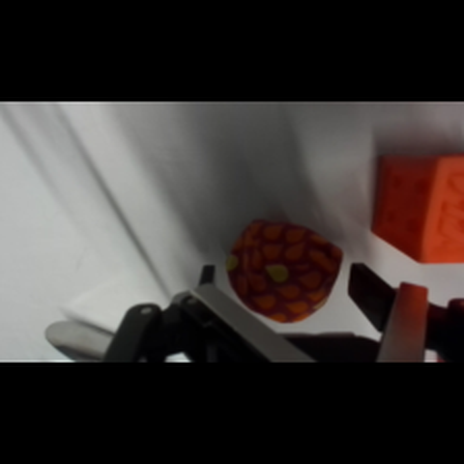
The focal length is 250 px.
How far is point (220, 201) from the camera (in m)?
0.176
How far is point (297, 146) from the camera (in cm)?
16.4
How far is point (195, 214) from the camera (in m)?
0.179
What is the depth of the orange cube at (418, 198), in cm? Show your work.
Physical span ≈ 5.7 cm
Opposite edges: (418, 158), (418, 262)
Apparent span = 262 - 158 = 104 px
Depth = focal length × physical span / apparent span = 250 × 5.7 / 104 = 13.7 cm
